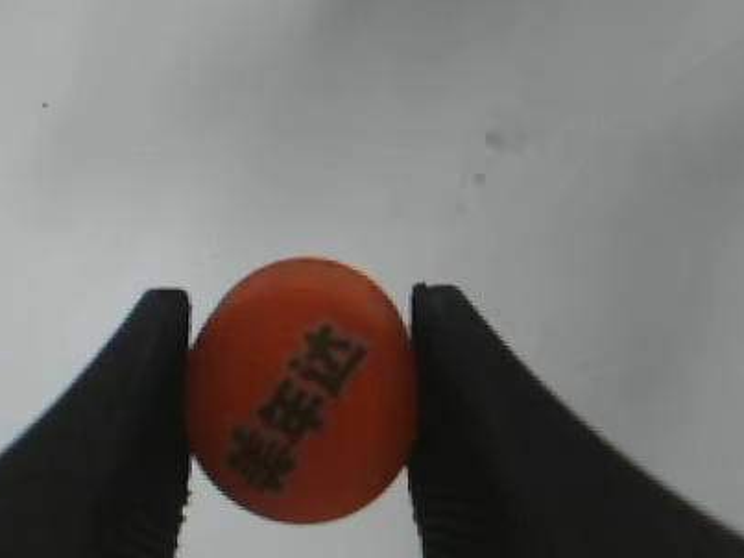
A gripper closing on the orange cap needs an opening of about 2.6 centimetres.
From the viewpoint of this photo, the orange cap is 9.9 centimetres away.
